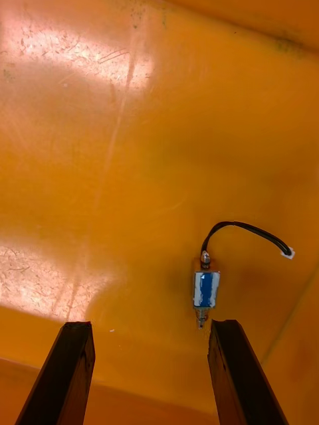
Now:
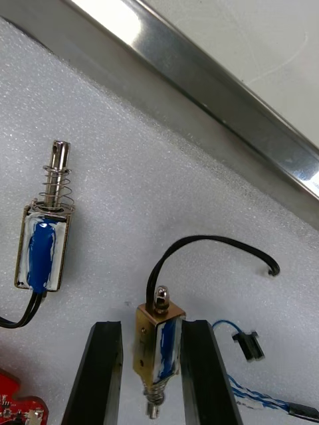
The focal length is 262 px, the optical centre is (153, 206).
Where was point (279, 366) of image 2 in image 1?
out of view
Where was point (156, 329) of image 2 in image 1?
moved
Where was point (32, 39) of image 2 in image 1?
out of view
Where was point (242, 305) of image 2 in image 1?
out of view
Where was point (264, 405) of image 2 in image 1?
out of view
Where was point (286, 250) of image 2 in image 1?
out of view
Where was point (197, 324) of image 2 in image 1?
on the gripper
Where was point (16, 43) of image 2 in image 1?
out of view
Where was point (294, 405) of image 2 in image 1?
out of view
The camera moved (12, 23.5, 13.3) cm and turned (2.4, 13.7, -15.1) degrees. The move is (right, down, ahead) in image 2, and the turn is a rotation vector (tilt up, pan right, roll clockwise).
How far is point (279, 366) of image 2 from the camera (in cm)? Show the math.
In image 1: out of view, so can't triangulate
Estimated depth ≈ 13.6 cm
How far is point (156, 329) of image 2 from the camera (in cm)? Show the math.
In image 1: it moved, so can't triangulate
Estimated depth ≈ 9.4 cm
